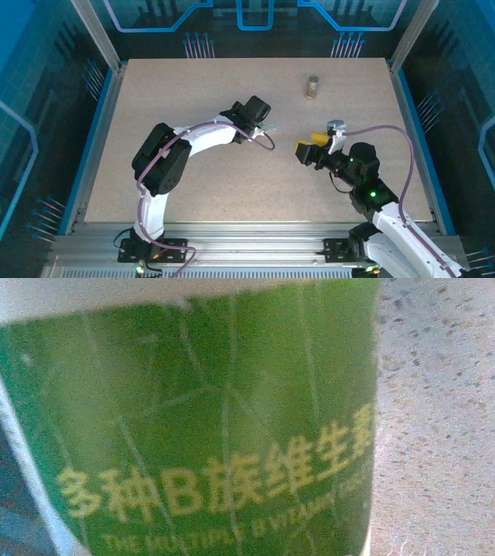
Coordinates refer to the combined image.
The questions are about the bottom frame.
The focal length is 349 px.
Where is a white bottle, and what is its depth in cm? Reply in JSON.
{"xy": [205, 462], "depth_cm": 4.1}
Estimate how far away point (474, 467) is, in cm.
16.2
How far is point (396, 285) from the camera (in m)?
0.10
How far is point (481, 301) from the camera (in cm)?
9.3
